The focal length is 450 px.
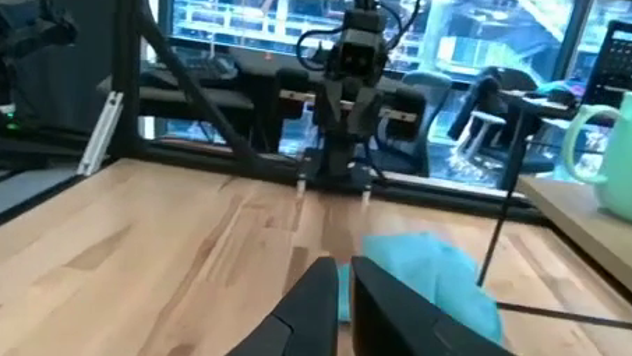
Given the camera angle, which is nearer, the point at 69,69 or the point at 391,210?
the point at 391,210

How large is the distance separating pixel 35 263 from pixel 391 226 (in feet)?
1.470

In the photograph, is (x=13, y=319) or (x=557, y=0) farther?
(x=557, y=0)

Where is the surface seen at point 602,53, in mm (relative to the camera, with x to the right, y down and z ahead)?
(1293, -559, 2097)

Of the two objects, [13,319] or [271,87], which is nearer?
[13,319]

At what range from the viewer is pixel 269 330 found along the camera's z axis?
68 millimetres

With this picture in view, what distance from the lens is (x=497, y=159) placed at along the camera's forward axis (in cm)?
347.2

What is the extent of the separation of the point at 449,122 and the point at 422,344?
148.30 inches

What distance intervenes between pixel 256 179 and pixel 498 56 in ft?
10.762

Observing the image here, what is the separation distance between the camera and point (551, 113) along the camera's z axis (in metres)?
2.312

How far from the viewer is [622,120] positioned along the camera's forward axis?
346 mm

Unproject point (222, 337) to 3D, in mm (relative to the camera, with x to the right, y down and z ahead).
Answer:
(-78, 134, 373)

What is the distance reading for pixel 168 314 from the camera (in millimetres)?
388

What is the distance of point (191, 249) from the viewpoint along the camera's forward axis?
0.508m

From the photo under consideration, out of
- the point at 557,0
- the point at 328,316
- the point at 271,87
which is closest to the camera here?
the point at 328,316

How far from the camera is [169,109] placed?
98.0 cm

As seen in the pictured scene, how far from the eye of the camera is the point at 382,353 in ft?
0.246

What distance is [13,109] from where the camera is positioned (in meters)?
0.803

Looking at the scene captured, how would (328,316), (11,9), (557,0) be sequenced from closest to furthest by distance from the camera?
(328,316), (11,9), (557,0)

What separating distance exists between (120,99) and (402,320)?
76.7cm

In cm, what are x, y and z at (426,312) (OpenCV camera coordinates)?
(1.8, 2.2, 7.5)

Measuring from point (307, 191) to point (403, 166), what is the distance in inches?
86.31

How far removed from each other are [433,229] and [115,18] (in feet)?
1.925
